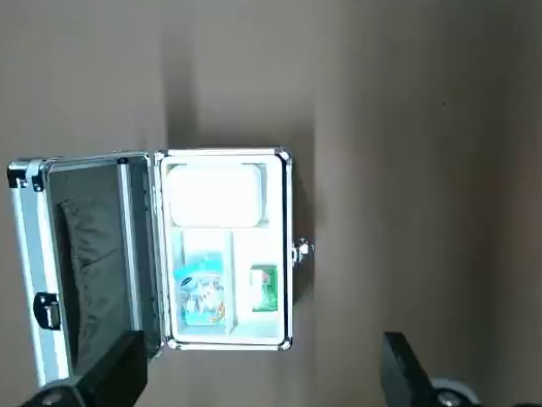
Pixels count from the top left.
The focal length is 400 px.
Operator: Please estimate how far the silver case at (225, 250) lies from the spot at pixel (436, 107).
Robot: 353 mm
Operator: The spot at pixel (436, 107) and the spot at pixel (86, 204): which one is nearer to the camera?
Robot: the spot at pixel (86, 204)
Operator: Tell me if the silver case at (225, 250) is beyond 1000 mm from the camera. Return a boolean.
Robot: false
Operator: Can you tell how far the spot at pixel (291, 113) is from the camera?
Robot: 572 mm
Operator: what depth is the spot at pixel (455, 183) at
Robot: 571 mm
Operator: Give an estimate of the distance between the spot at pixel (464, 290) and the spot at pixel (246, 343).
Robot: 341 mm
